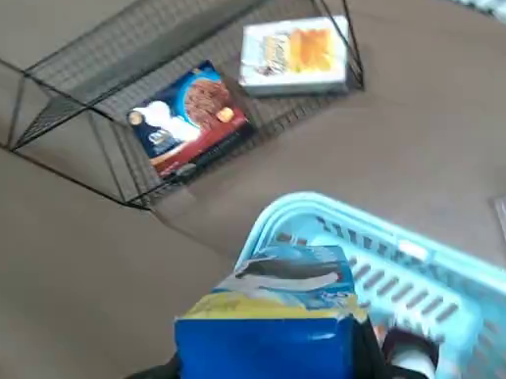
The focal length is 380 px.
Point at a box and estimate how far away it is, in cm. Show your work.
Location: (289, 57)
Edges: (241, 58), (346, 53)
Size in the image = sqrt((346 - 241)^2 + (58 - 53)^2) = 105 px
Actual size ≈ 16.0 cm
Distance = focal length * actual size / size in the image = 380 * 16.0 / 105 = 57.9 cm
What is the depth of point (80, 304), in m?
0.62
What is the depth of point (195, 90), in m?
0.56
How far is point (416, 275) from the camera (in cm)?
53.4
